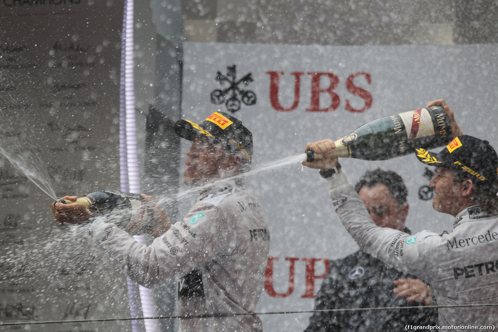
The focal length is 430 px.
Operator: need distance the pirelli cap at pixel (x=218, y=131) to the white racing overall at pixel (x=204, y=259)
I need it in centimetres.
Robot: 45.2cm
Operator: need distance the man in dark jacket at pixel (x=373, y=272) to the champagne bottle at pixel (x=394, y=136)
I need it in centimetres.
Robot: 50.3cm
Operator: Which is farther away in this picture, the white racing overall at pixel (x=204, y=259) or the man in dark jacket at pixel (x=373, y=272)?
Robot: the man in dark jacket
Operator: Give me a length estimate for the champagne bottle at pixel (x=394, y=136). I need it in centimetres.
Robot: 50.3cm
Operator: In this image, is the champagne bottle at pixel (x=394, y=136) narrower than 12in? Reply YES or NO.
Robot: YES
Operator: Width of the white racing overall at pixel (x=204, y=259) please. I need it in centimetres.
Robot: 53.7cm
